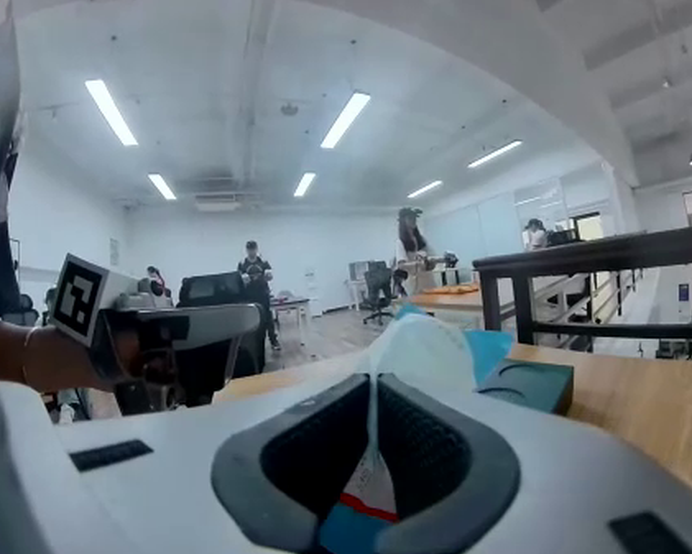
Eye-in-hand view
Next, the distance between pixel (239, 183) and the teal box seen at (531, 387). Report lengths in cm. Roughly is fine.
Around 631 cm, point to point.

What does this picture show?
It shows a close-up view of a gripper holding a thin, pale item at a wooden table, with people working in a large white room behind it.

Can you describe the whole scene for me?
A gripper's dark, textured jaws are pinching a thin, pale item with some blue and red on it above a wooden tabletop. Behind it is a bright white room with tables, an office chair and a few people standing around. Long rectangular lights shine from the ceiling.

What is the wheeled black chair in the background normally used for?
It is normally used for sitting at a desk or table.

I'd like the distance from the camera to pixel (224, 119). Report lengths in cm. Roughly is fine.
It's about 319 cm away.

